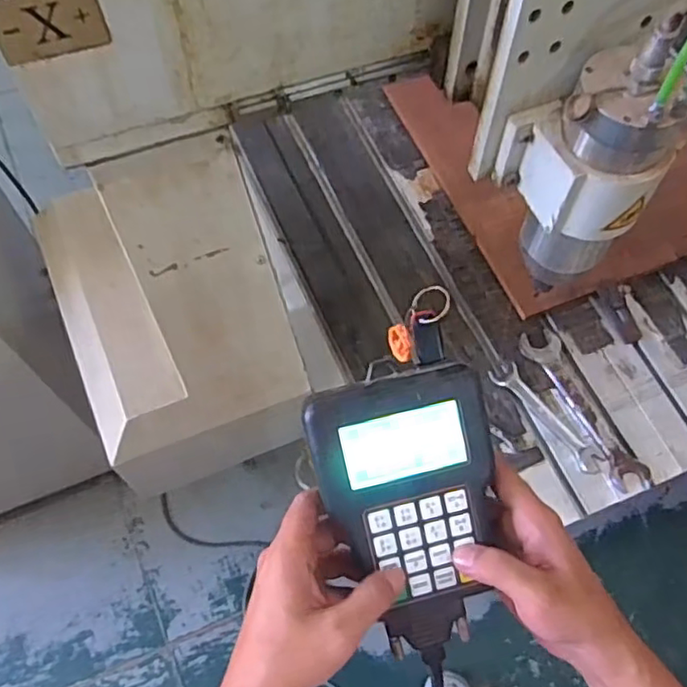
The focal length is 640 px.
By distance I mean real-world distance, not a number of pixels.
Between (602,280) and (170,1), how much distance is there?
66.3cm

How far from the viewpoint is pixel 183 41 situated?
58.8 centimetres

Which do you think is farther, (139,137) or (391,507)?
(139,137)

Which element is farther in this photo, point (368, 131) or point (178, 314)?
point (368, 131)

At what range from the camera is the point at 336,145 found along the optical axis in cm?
108.9

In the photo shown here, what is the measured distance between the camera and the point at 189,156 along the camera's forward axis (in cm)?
69.8

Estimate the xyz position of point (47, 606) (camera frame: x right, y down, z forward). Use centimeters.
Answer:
(-65.3, 59.0, 140.3)

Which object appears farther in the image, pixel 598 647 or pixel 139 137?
pixel 139 137

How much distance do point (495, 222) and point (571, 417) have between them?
1.040 ft

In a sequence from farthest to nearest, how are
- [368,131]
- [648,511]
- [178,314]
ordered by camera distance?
[648,511] → [368,131] → [178,314]

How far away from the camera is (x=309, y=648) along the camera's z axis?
33.3 centimetres

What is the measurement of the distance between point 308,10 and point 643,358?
620 mm

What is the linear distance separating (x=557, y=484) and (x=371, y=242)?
44.5 centimetres

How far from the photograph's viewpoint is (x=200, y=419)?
78.4cm

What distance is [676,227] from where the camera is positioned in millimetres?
986

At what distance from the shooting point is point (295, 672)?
33.0 cm

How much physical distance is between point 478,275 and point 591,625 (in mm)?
654

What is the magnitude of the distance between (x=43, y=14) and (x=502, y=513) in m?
0.498

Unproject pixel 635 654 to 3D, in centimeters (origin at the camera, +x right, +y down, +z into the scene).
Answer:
(17.9, 19.0, 36.0)

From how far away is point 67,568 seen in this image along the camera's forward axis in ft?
4.714

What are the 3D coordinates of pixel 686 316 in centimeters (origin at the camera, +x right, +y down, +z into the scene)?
(50.5, -3.6, 92.2)

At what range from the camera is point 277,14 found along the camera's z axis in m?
0.598

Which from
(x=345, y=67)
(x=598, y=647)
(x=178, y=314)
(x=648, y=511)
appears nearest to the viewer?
(x=598, y=647)
